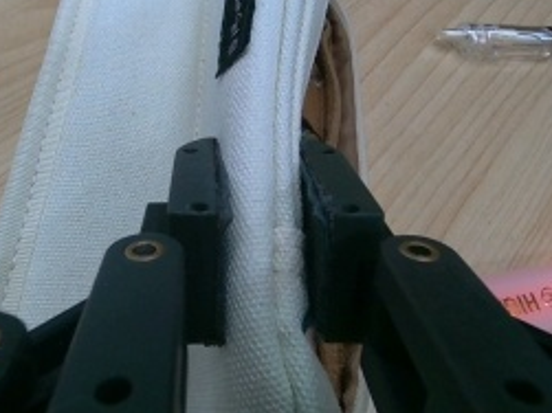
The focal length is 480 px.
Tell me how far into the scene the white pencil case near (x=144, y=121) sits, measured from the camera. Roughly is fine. I'd estimate 17 cm.
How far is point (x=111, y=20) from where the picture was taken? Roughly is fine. That's 18 cm.
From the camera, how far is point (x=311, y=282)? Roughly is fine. Its depth is about 9 cm.
